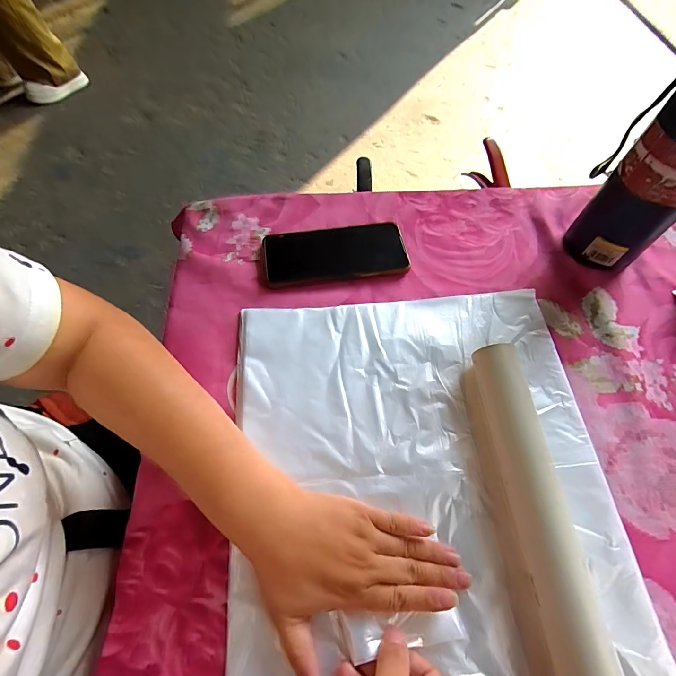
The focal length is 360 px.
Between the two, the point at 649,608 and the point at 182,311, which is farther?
the point at 182,311

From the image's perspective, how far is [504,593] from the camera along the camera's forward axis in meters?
0.270

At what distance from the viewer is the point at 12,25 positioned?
1.216 meters

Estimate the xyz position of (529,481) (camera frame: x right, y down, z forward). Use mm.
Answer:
(150, 113, 285)

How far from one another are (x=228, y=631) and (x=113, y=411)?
0.177m

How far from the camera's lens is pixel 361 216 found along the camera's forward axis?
454mm

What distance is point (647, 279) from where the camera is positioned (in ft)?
1.344

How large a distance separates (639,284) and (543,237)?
0.373 feet

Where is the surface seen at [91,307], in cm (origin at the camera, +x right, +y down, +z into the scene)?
(-17.7, -2.2, 26.3)

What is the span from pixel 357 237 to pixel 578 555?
352mm

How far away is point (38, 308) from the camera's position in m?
0.224

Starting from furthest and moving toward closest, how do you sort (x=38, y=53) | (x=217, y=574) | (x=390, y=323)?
(x=38, y=53) → (x=390, y=323) → (x=217, y=574)

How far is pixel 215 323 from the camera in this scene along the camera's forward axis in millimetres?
389

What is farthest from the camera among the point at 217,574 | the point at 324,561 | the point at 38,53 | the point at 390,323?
the point at 38,53

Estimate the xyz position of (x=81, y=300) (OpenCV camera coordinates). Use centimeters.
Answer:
(-18.4, -2.7, 26.1)

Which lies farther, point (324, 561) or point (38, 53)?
point (38, 53)

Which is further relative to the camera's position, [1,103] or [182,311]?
[1,103]

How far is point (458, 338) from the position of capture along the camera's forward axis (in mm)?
365

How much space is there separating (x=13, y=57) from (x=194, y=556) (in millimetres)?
1938

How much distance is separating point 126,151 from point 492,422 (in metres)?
1.410

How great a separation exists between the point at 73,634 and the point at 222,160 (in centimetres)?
143.1

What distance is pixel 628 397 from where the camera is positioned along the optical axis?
34.1 cm

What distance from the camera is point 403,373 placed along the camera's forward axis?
350 mm
